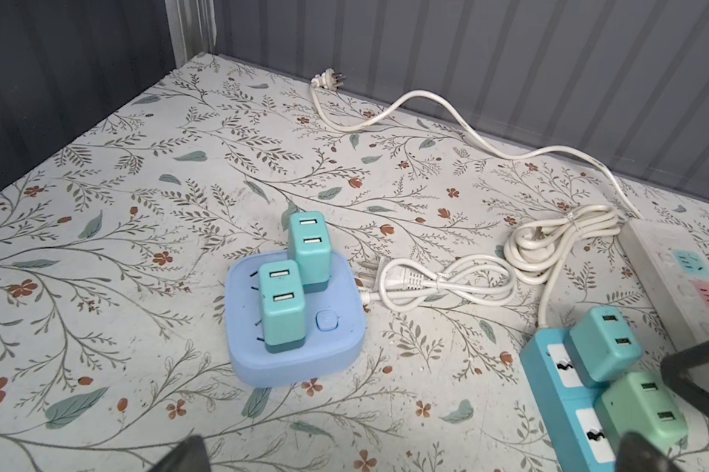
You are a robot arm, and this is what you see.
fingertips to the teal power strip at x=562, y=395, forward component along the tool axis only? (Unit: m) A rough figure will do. 0.16 meters
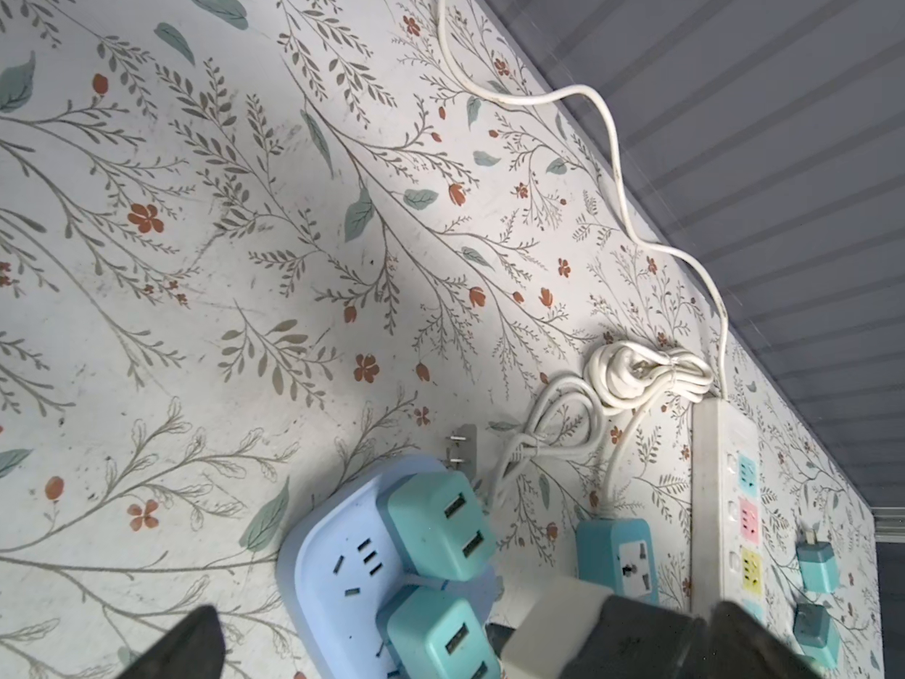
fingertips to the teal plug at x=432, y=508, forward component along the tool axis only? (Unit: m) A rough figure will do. 0.10 meters
